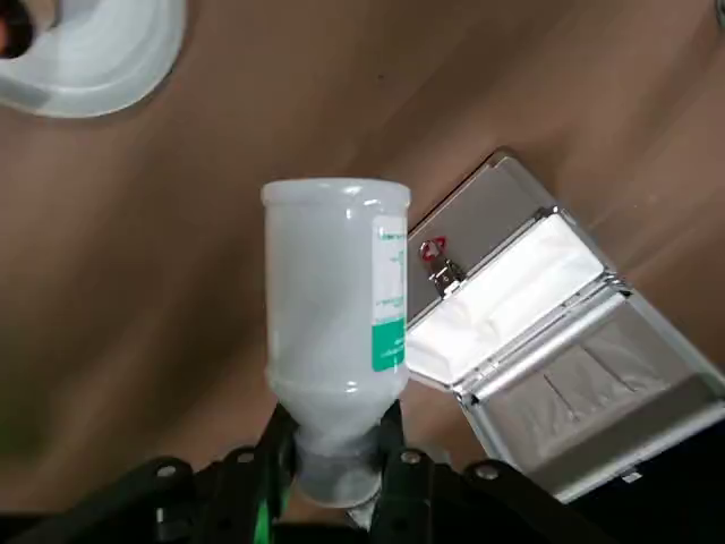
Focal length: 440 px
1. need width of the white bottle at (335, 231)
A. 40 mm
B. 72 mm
A
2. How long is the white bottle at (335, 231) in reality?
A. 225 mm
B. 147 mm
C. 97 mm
C
